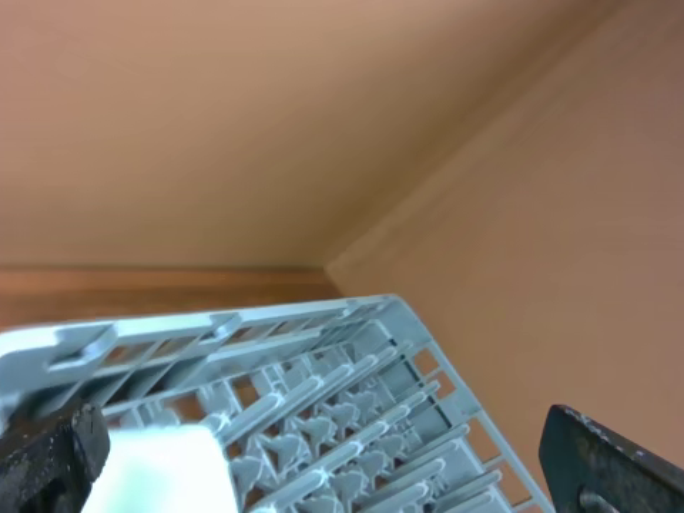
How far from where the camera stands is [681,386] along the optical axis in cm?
51.6

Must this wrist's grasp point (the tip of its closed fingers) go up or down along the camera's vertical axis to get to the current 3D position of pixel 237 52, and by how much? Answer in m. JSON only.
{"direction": "up", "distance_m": 0.161}

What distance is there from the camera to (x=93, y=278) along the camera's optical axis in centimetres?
36.2

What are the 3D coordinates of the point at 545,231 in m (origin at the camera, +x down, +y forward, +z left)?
(-0.031, 0.590, -0.254)

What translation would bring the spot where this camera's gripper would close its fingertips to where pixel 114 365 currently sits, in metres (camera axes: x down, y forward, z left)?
(0.024, 0.147, 0.117)

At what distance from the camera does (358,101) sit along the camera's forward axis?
1.336 feet

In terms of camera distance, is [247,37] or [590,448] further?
[247,37]

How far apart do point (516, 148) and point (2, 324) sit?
0.584m

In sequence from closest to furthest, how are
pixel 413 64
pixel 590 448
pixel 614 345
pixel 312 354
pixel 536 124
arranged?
pixel 590 448, pixel 413 64, pixel 312 354, pixel 614 345, pixel 536 124

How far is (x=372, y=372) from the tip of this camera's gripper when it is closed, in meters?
0.470

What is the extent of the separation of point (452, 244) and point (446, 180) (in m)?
0.090

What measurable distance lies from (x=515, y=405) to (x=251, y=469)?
388mm

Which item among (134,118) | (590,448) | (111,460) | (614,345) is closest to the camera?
(590,448)

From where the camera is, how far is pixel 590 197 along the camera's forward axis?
571 millimetres

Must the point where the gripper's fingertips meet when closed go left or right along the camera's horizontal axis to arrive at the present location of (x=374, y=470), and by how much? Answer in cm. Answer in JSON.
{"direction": "right", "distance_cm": 3.5}

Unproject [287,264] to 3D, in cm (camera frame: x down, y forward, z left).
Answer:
(1.1, 61.2, 7.3)

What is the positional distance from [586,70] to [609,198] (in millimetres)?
162

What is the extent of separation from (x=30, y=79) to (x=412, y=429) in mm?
499

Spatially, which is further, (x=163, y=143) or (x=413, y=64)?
(x=413, y=64)

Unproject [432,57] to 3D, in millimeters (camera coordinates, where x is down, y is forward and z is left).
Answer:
(-180, 420, -81)

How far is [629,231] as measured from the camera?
0.551 meters

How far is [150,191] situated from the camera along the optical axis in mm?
339

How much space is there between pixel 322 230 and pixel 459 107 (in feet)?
0.722

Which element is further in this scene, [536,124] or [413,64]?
[536,124]

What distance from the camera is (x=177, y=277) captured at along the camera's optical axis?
442mm

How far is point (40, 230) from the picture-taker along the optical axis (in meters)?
0.302

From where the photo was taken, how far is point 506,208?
2.012ft
